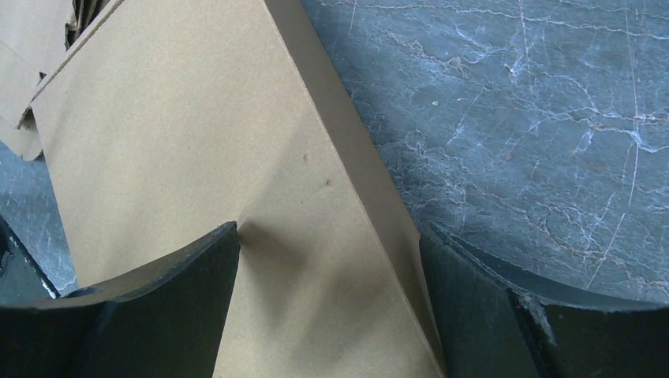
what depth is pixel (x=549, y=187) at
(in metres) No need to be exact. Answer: In camera coordinates, pixel (x=549, y=187) has a depth of 0.16m.
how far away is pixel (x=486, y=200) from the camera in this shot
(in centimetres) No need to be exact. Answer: Pixel (x=486, y=200) lies at roughly 17cm from the camera.
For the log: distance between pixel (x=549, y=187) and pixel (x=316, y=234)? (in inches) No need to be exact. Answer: In the real scene, pixel (x=549, y=187) and pixel (x=316, y=234) are separated by 4in, point to point.
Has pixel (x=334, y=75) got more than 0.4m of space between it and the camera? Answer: no
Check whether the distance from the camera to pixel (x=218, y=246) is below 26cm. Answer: yes
